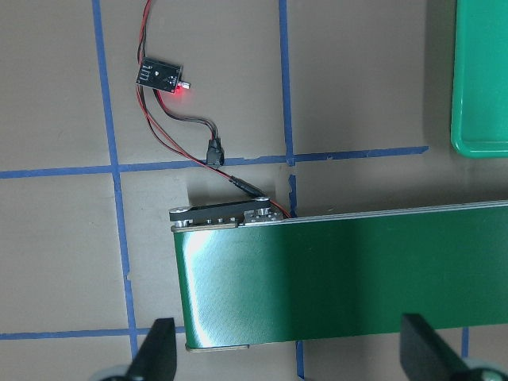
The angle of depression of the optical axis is 82 deg.
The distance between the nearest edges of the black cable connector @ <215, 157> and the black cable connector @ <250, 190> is 2.1 cm.
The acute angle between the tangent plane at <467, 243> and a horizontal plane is 2 deg.
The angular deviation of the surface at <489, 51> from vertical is 89 deg.
